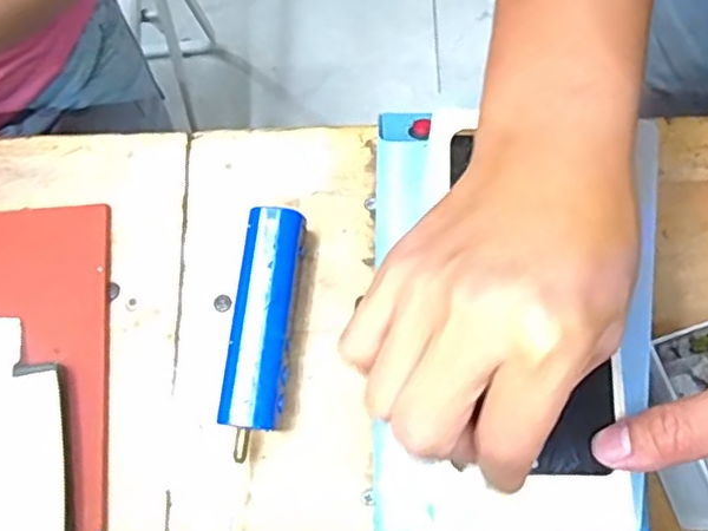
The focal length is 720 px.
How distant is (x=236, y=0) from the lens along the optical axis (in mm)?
1274

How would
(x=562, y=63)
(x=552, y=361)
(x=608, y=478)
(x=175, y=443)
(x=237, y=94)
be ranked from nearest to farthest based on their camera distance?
(x=552, y=361) → (x=562, y=63) → (x=608, y=478) → (x=175, y=443) → (x=237, y=94)

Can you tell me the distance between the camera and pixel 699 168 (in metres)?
0.462

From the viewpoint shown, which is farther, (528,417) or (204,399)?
(204,399)

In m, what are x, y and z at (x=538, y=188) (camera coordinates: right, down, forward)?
(0.064, -0.027, 0.248)

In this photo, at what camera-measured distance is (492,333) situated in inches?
8.93

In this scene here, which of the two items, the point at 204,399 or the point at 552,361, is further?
the point at 204,399

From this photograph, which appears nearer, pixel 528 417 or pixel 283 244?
pixel 528 417

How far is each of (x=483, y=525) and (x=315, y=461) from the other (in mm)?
155

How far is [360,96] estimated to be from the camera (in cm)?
125.4

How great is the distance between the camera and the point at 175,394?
433 millimetres

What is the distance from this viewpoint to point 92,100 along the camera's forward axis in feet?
2.186

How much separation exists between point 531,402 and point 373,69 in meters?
1.109

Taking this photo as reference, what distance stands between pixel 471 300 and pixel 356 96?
1069mm

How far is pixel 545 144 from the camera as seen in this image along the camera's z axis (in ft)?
0.838

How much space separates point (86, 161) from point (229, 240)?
0.106 meters

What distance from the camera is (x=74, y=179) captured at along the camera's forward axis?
1.539 ft

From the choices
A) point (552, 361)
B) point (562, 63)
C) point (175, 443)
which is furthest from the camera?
point (175, 443)

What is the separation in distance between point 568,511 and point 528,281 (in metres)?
0.114

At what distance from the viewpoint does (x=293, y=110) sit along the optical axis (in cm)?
125.0

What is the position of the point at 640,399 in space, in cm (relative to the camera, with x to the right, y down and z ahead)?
(11.9, 5.6, 29.5)

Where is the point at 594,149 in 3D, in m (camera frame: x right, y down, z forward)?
(0.084, -0.041, 0.250)

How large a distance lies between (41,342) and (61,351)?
0.042ft
